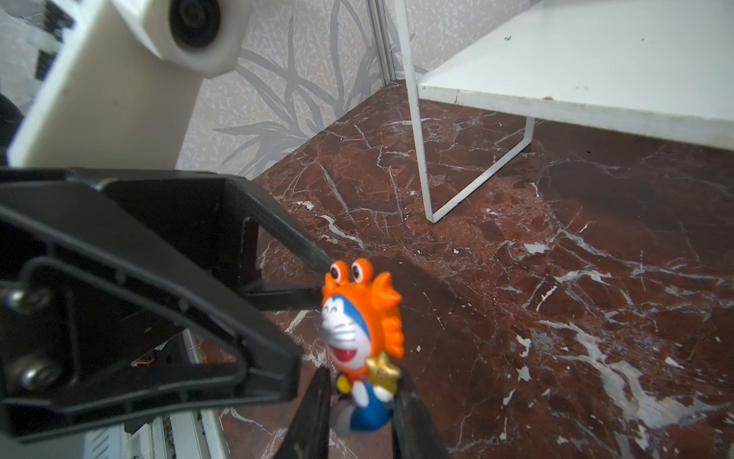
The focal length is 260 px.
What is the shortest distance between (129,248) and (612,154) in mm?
464

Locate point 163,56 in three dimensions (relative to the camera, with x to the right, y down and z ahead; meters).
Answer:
(-0.064, -0.054, 0.086)

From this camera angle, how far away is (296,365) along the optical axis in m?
0.067

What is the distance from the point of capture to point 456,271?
28.2cm

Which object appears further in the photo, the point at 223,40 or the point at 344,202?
the point at 344,202

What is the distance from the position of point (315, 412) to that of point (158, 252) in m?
0.058

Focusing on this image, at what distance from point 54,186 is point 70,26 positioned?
44 millimetres

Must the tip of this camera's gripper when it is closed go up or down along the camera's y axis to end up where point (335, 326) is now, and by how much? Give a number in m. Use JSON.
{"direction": "up", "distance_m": 0.023}

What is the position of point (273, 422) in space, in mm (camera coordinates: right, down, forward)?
(-77, 165, 237)

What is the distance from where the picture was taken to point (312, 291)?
0.122 metres

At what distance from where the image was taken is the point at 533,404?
0.625ft

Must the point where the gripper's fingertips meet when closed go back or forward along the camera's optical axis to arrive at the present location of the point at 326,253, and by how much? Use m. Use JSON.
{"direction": "forward", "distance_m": 0.021}

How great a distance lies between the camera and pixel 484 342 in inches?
8.97

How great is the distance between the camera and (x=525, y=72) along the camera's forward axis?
18.1 centimetres

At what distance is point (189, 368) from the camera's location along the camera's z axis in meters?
0.076

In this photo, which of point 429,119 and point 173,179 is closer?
point 173,179

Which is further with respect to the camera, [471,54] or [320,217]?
[320,217]

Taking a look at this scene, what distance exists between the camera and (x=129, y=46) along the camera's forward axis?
8.0cm

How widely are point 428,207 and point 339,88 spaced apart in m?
0.554

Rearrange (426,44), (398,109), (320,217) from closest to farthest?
(320,217)
(398,109)
(426,44)

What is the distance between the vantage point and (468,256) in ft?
0.952

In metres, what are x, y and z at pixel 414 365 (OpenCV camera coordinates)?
(0.051, 0.113, 0.233)

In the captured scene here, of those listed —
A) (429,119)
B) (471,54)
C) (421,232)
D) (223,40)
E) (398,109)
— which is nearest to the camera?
(223,40)

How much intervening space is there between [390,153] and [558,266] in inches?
12.76

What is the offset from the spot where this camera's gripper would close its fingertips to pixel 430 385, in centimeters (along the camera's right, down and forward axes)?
(6.3, 7.2, 12.4)

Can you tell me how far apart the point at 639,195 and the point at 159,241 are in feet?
1.345

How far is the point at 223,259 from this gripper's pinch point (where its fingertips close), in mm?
87
